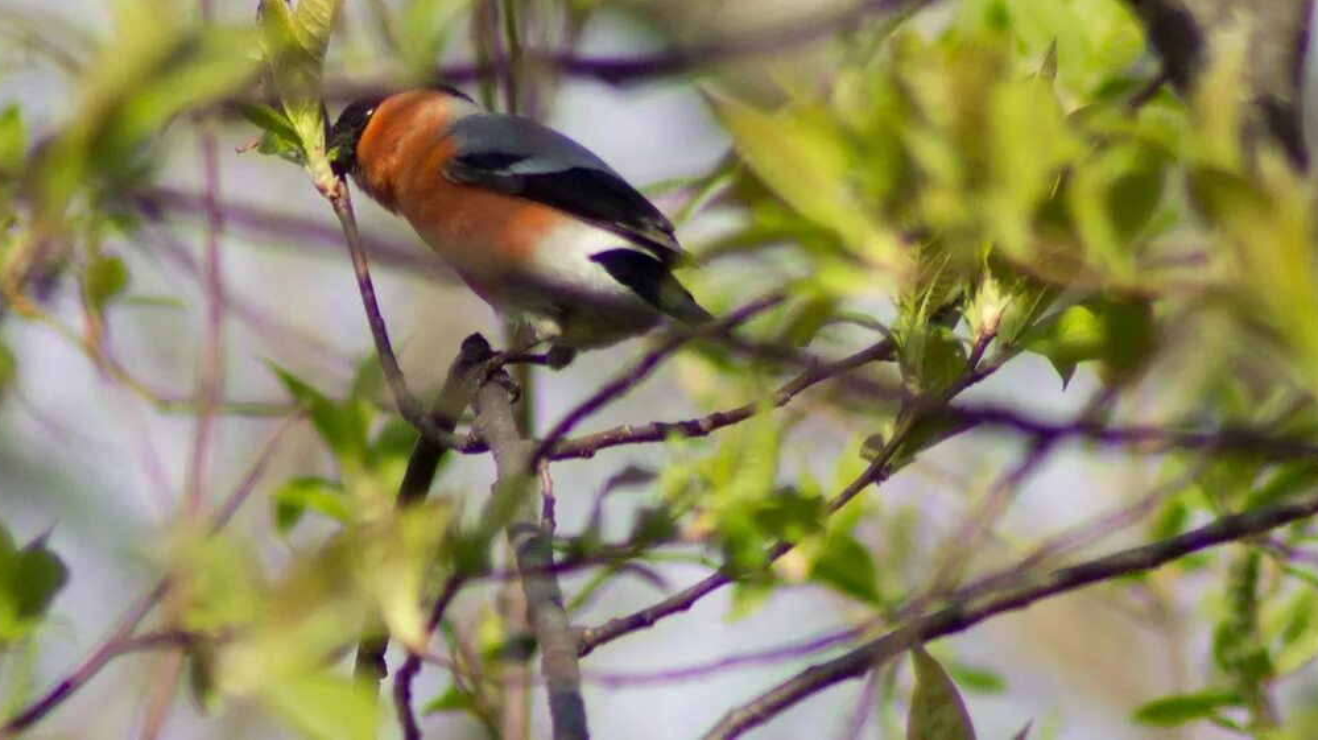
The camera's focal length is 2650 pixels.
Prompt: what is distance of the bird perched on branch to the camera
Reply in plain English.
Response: The camera is 34.6 inches from the bird perched on branch.

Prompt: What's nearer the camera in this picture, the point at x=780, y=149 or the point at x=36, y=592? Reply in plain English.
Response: The closer one is the point at x=780, y=149.

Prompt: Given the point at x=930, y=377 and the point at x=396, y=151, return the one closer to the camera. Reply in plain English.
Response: Going with the point at x=930, y=377.

